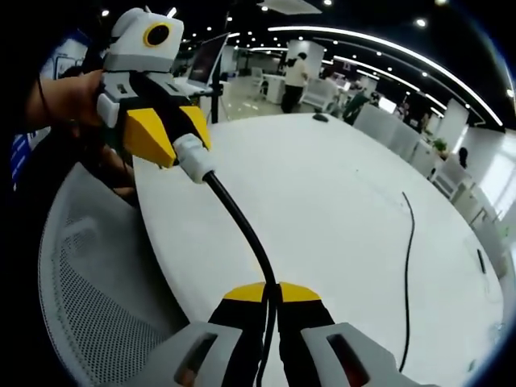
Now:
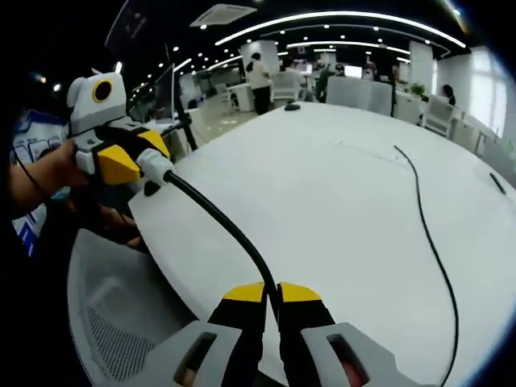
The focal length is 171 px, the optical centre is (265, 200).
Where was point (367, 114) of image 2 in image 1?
[387, 152]
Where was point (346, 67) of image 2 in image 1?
[382, 98]
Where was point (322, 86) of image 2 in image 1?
[353, 108]
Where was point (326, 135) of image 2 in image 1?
[346, 158]
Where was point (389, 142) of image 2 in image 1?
[399, 187]
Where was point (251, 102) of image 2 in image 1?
[280, 96]
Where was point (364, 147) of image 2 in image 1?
[375, 184]
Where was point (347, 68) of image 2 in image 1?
[382, 99]
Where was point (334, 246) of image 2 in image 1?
[326, 267]
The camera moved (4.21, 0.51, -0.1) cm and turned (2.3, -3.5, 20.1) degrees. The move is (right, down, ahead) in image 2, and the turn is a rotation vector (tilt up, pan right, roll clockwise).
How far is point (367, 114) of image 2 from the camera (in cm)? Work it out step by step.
In image 1: (387, 152)
Lens distortion: too large to triangulate
Estimated depth ≈ 75.3 cm
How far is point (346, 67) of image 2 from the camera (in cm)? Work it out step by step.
In image 1: (382, 98)
Lens distortion: too large to triangulate
Estimated depth ≈ 232.1 cm
